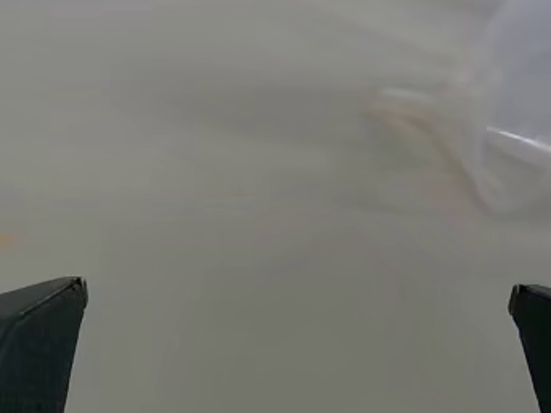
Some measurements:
- est. distance the surface at x=546, y=328 to the surface at x=57, y=392: 7 centimeters
- est. distance the surface at x=383, y=113 to the surface at x=527, y=325: 17 centimeters
- est. distance the surface at x=23, y=330 to the surface at x=450, y=167: 20 centimeters
- camera depth of the surface at x=546, y=328: 9 centimeters
- distant one of the surface at x=450, y=167, the surface at x=29, y=330: the surface at x=450, y=167
- the surface at x=527, y=325 depth from viewpoint: 10 centimeters
- more distant of the surface at x=57, y=392 / the surface at x=383, y=113: the surface at x=383, y=113
- camera depth of the surface at x=23, y=330: 7 centimeters
